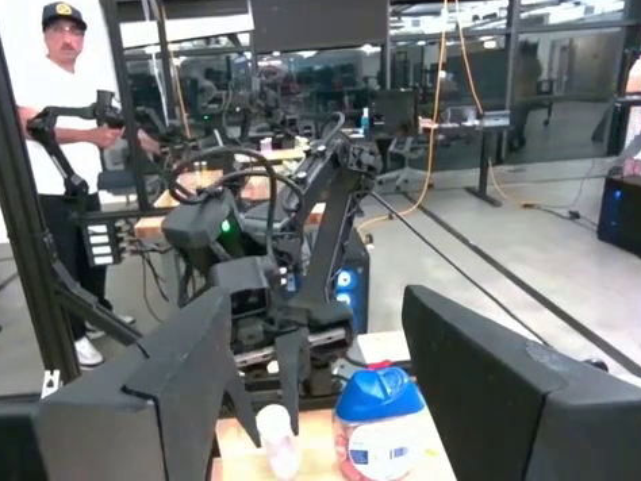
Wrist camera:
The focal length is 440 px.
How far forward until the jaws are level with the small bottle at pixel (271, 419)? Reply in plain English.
The remaining forward travel before the fingers are even with the small bottle at pixel (271, 419) is 0.164 metres.
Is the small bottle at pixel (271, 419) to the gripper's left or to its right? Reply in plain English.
To bring the tool in line with the small bottle at pixel (271, 419), nudge it left.
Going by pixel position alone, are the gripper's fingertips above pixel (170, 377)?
Yes.
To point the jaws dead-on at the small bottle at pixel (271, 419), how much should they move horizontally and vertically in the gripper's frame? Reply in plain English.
In the gripper frame, pointing the fingers straight at the small bottle at pixel (271, 419) calls for a shift of 0.021 metres to the left and 0.191 metres down.
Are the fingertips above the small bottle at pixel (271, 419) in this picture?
Yes.
